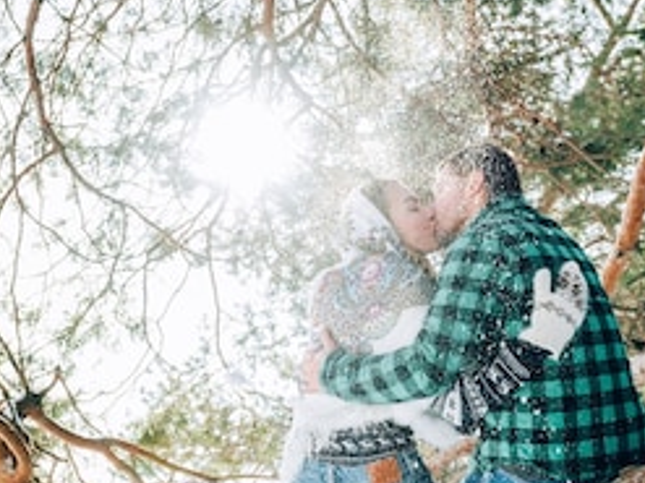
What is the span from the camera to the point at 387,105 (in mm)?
4216

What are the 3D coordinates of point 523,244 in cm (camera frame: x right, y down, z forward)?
(44, 1, 191)

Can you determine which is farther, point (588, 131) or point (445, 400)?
point (588, 131)

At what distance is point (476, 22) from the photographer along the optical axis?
13.0ft

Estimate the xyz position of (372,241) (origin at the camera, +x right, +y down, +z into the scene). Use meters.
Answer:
(0.13, 0.01, 2.36)

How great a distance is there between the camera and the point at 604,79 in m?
4.88

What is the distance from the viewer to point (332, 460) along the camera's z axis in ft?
7.11

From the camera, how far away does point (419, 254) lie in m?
2.42

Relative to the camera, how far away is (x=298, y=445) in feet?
7.23

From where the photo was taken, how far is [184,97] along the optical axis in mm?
3724

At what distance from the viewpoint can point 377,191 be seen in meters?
2.40

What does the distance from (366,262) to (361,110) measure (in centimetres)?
210

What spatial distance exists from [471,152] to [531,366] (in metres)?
0.67

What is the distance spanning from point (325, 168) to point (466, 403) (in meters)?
2.32

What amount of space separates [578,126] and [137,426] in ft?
9.82

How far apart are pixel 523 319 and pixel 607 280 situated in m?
1.98

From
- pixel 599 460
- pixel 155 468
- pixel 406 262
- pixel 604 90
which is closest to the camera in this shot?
pixel 599 460

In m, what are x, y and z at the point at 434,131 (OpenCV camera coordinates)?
(0.49, -0.49, 3.89)

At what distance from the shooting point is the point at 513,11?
4385mm

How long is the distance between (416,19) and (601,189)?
4.72 ft

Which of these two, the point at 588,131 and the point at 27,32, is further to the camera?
the point at 588,131

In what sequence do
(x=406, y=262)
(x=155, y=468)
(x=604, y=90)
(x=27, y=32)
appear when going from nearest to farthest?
(x=406, y=262)
(x=27, y=32)
(x=155, y=468)
(x=604, y=90)

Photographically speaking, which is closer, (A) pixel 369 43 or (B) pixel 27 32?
(B) pixel 27 32
